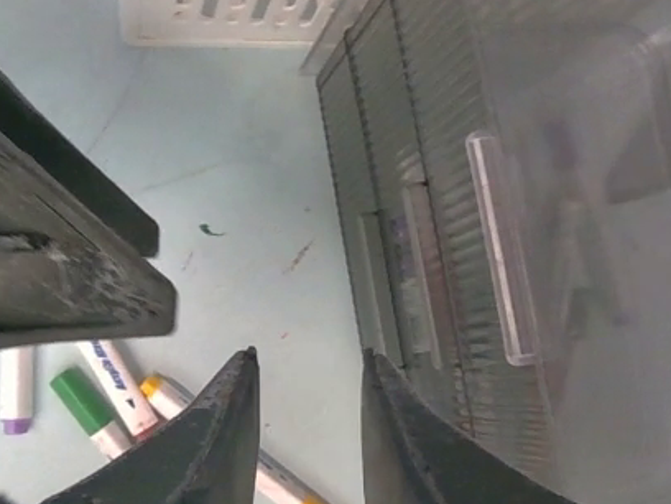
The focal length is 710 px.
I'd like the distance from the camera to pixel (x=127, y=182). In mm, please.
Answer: 340 mm.
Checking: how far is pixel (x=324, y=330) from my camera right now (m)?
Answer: 0.356 m.
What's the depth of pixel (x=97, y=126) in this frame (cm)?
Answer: 34.0 cm.
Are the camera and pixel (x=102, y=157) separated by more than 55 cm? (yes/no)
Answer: No.
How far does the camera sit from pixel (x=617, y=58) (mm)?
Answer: 319 mm.
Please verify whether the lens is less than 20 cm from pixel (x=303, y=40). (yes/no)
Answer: No.
